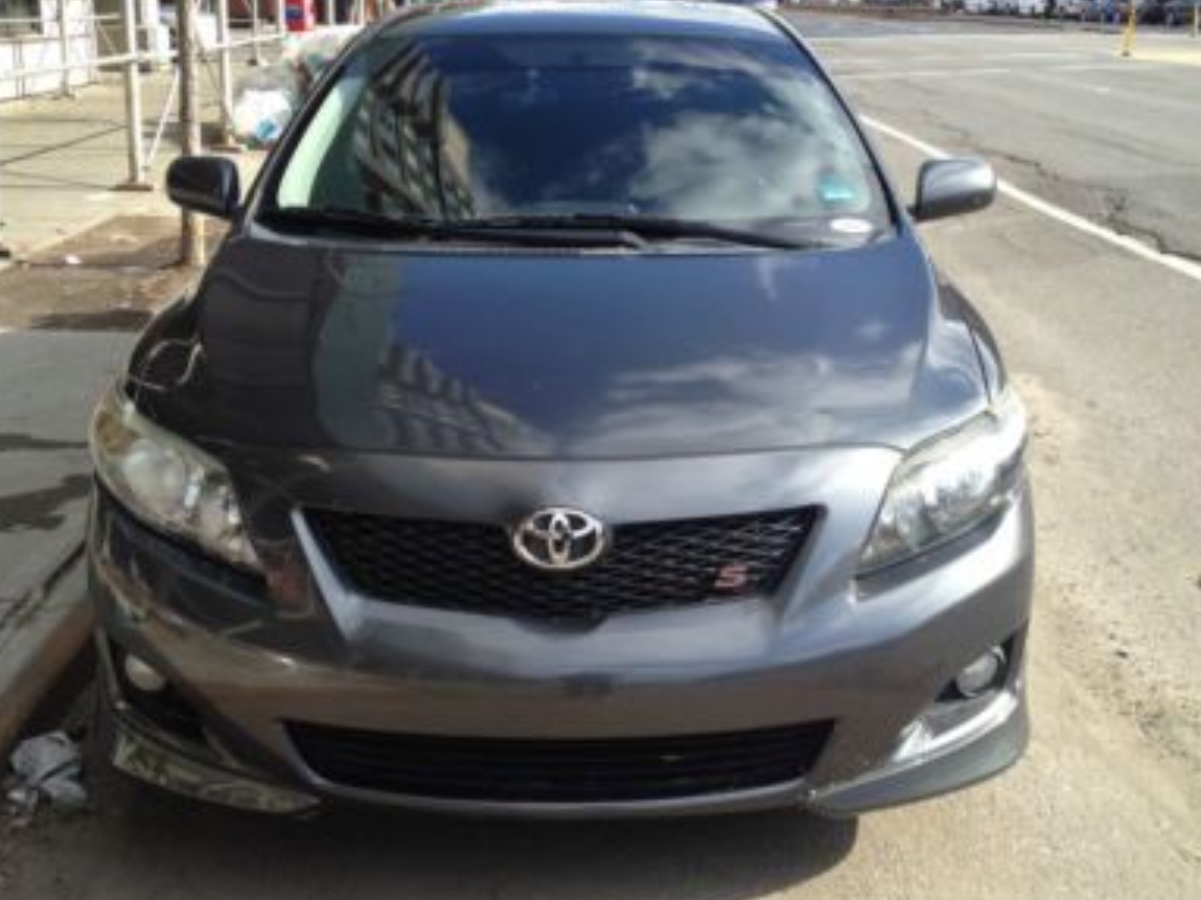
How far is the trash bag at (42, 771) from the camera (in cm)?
354.5
